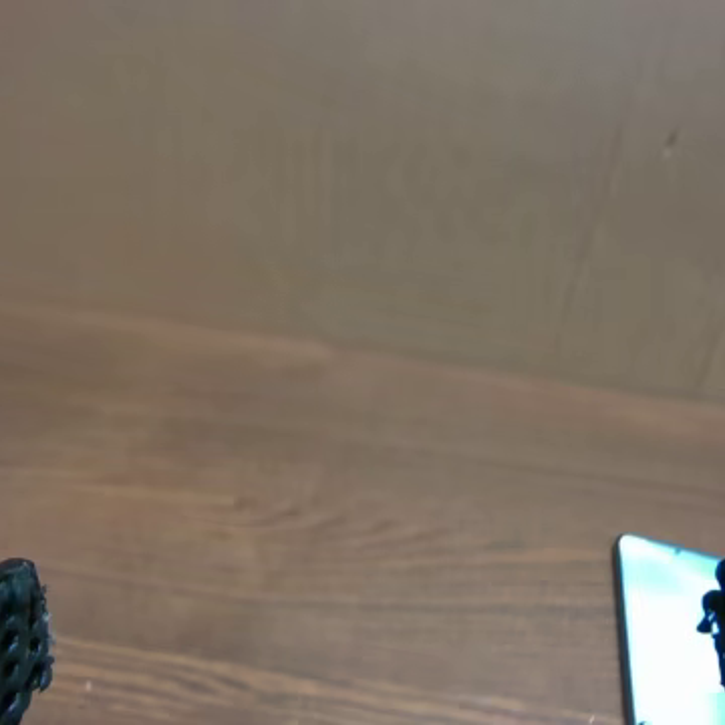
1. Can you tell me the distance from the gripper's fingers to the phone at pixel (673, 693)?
300 millimeters.
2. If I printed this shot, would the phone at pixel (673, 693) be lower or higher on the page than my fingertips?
Lower.
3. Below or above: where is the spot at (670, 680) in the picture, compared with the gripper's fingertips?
Below.
